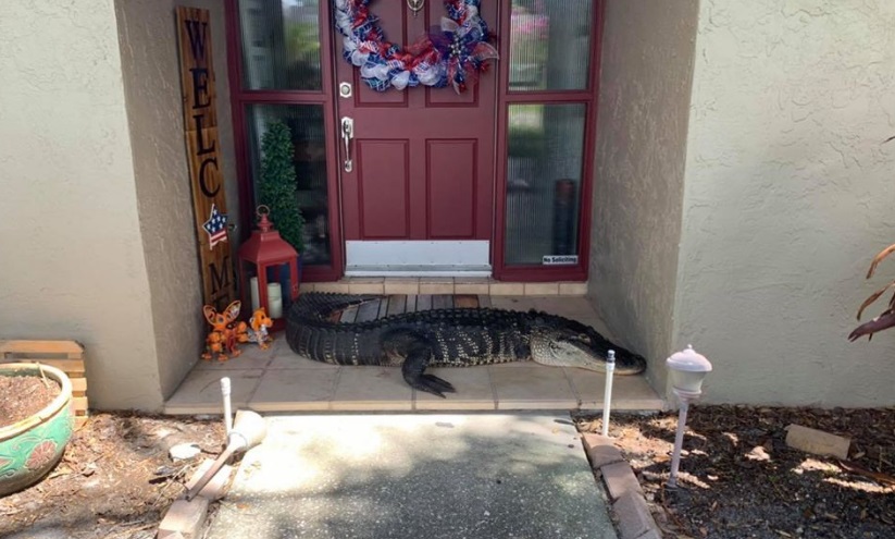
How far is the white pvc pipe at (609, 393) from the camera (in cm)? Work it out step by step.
Opposite edges: (611, 349), (605, 437)
Real size ~ 39.7 cm
Size in the image = sqrt((611 - 605)**2 + (437 - 349)**2) = 88 px
Focal length ~ 670 px
Depth = focal length * real size / size in the image = 670 * 39.7 / 88 = 302.3 cm
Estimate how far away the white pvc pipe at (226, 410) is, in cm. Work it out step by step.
Opposite edges: (223, 377), (229, 436)
Real size ~ 25.9 cm
Size in the image = sqrt((229 - 223)**2 + (436 - 377)**2) = 59 px
Depth = focal length * real size / size in the image = 670 * 25.9 / 59 = 294.1 cm
